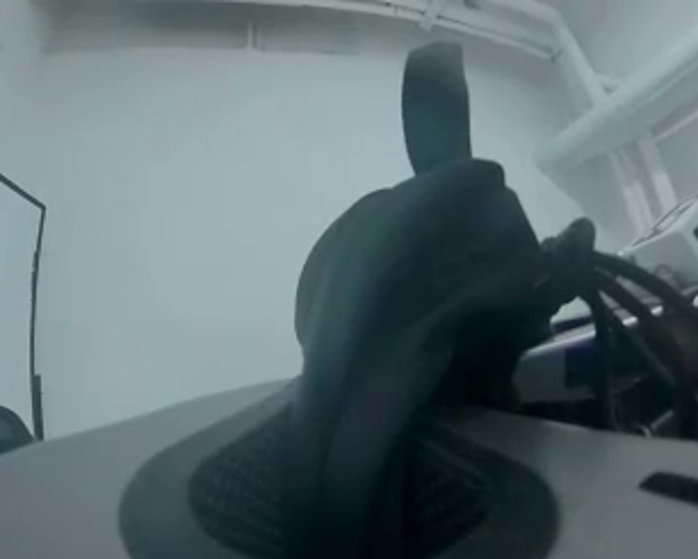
Q: What distance separates the spot at 144,106 from the camera? Use a full sentence.
A: The camera is separated from the spot at 144,106 by 1.26 m.
Q: From the camera's point of view, is the spot at 229,201 more than 0.86 m away? Reply YES or NO.
A: YES
Q: The spot at 445,21 and the spot at 229,201: distance? Use a full sentence.
A: The spot at 445,21 and the spot at 229,201 are 1.49 m apart.
Q: How far apart are the spot at 518,60 and the spot at 179,268 in real space, point to point? Use a full sentence.
A: The vector from the spot at 518,60 to the spot at 179,268 has a length of 2.56 m.
Q: is the spot at 179,268 closer than 1.7 m to the camera
Reply YES or NO.
A: YES
Q: In this picture, how far from the camera is the spot at 445,21? Use a full sentence.
A: From where the picture was taken, the spot at 445,21 is about 1.49 m away.
Q: How far back from the lens is the spot at 368,39? Use a full sentence.
A: The camera depth at the spot at 368,39 is 1.67 m.
Q: For this image, determine the depth of the spot at 518,60. Use a full sentence.
A: The distance from the camera to the spot at 518,60 is 2.02 m.
